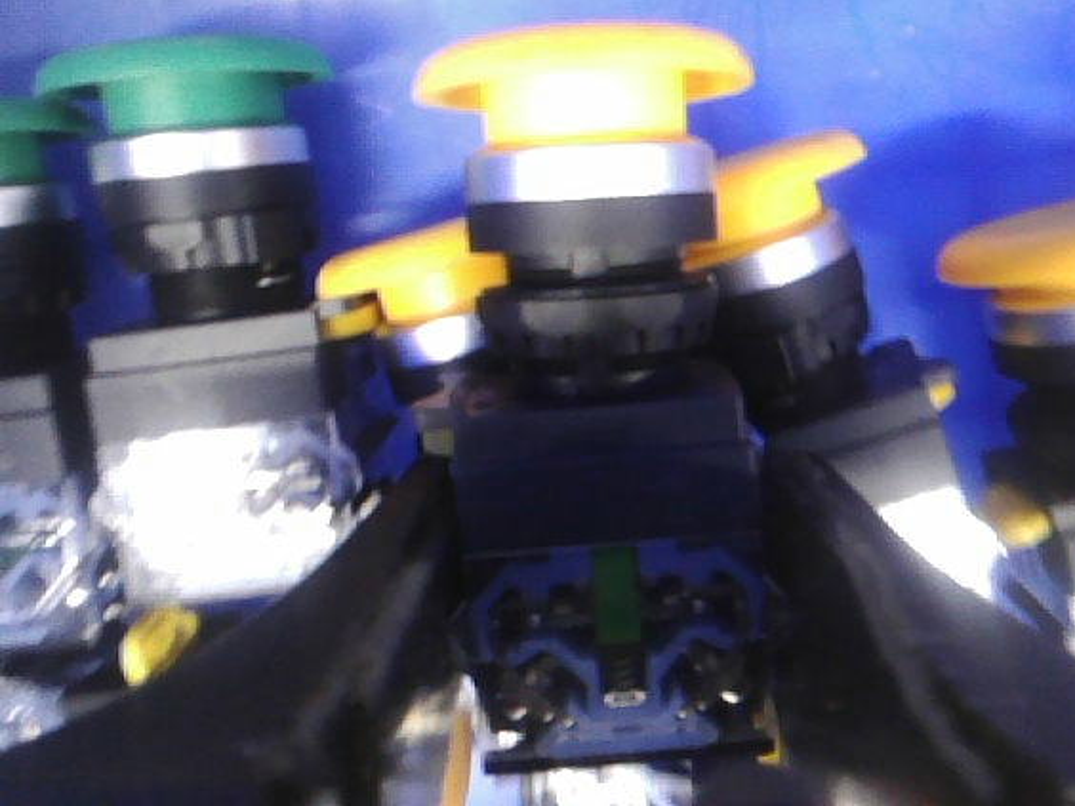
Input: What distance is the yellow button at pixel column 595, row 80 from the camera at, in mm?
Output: The yellow button at pixel column 595, row 80 sits about 97 mm away.
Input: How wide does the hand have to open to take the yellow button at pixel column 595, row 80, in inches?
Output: Around 0.5 in, I'd say.
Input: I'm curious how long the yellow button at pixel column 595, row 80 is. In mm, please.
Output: Somewhere around 37 mm.
